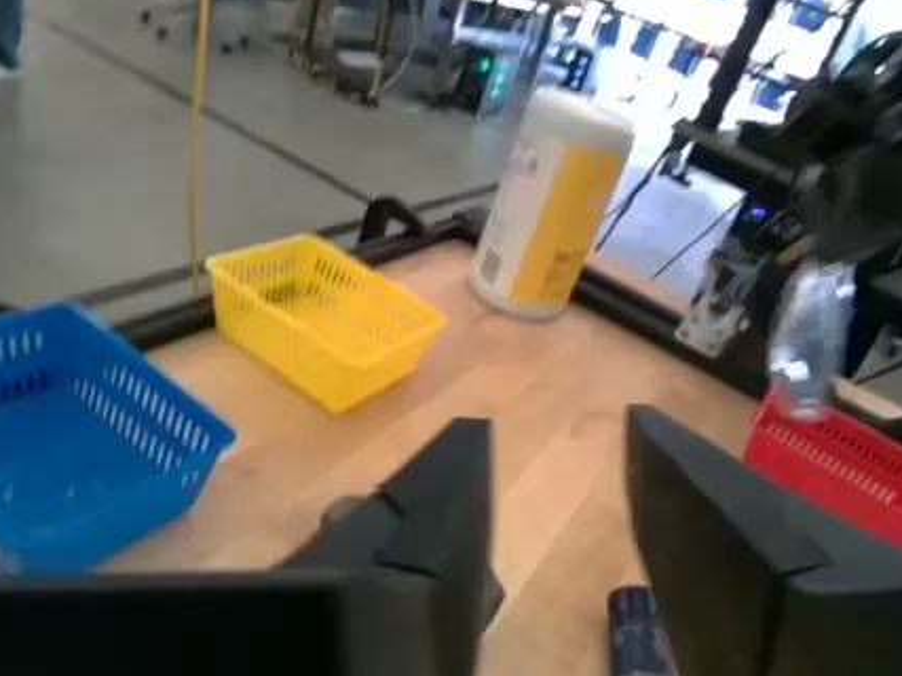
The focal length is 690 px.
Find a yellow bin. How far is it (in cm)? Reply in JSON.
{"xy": [332, 313], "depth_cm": 57.9}
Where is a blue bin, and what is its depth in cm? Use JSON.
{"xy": [51, 440], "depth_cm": 38.2}
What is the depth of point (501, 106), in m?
5.169
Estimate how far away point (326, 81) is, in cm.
470.0
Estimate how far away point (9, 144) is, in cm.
251.2
